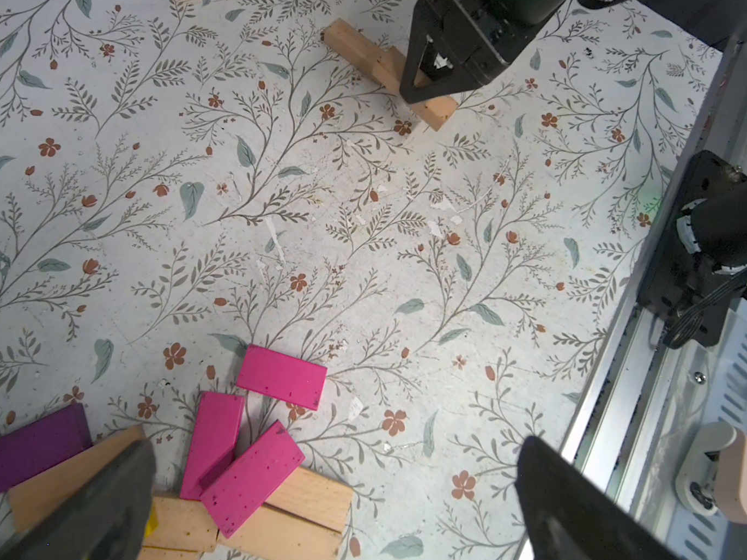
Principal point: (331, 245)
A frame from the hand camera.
What translation, in millimeters, carries the fingertip point onto the tan bar? Express it along the camera axes: x right, y down, z forward.
(-160, 81, 132)
